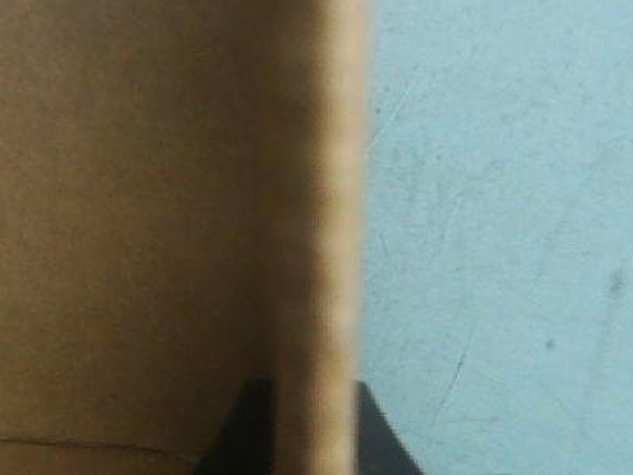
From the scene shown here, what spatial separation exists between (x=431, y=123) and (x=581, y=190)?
68 millimetres

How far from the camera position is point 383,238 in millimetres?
318

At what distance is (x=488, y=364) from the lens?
1.045 ft

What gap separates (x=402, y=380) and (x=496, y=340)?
4.2 cm

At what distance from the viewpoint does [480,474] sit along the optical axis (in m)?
0.315

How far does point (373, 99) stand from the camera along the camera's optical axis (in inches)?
12.63

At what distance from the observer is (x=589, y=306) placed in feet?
1.066

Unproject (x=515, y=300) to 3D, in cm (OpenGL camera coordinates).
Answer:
(8.1, -2.5, -32.2)

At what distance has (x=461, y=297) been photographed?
12.57 inches

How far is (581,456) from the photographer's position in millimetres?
320

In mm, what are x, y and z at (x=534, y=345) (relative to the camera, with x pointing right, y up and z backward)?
(88, -43, -321)

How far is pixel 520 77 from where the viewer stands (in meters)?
0.329

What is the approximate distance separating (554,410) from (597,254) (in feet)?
0.216

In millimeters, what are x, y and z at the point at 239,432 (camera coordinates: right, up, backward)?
(-10, -25, -101)

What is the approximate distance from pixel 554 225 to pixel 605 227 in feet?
0.070

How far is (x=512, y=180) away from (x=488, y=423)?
0.098 meters

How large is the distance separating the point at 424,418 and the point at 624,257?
106 millimetres

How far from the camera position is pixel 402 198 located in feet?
1.048
